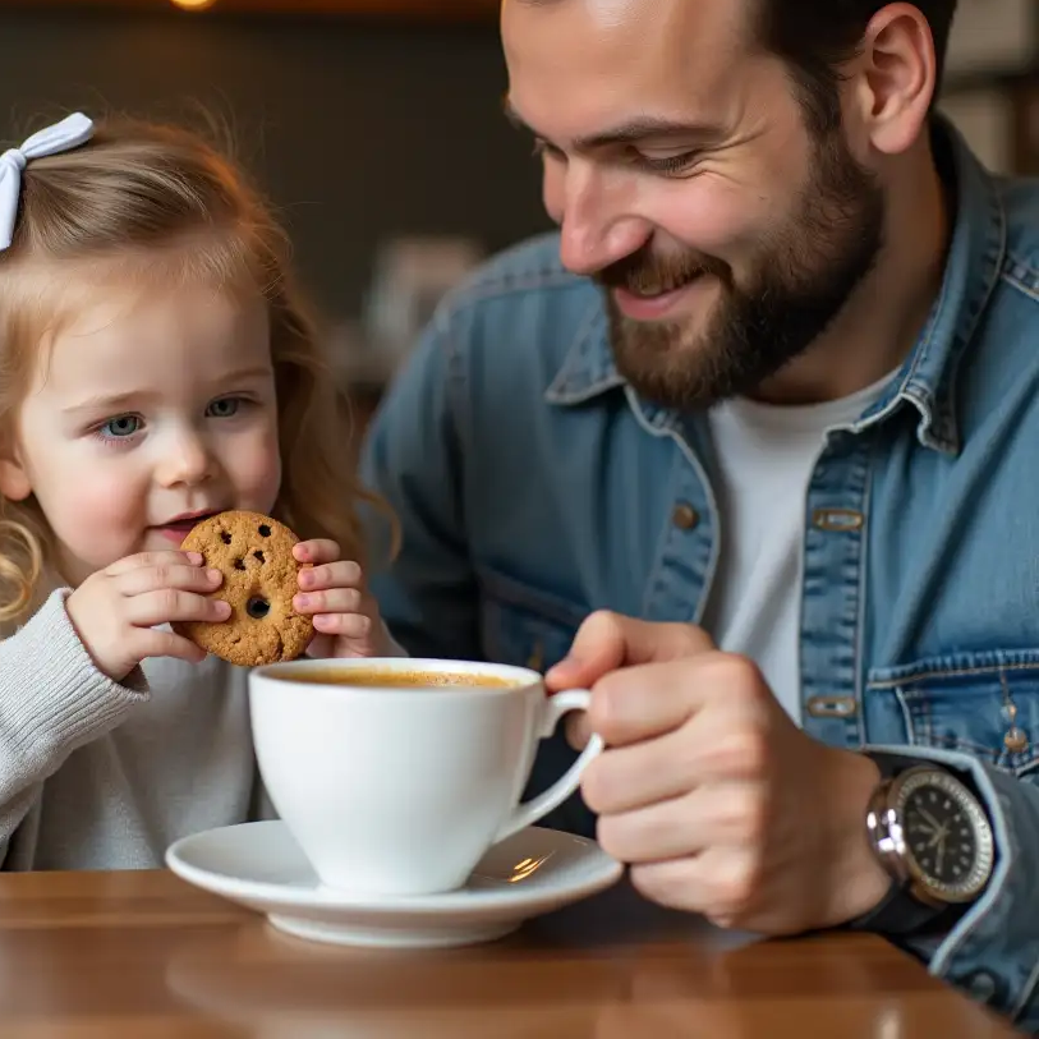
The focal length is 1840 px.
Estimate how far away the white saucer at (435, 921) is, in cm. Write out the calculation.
Endpoints: (165, 861), (621, 875)
True size: about 22.9 cm
Size in pixels = sqrt((621 - 165)^2 + (875 - 861)^2) = 456 px
Distance = focal length * true size / size in pixels = 1840 * 22.9 / 456 = 92.4 cm
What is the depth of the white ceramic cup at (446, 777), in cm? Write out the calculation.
Endpoints: (253, 744), (601, 744)
True size: about 17.5 cm
Size in pixels = 601 - 253 = 348 px
Distance = focal length * true size / size in pixels = 1840 * 17.5 / 348 = 92.5 cm
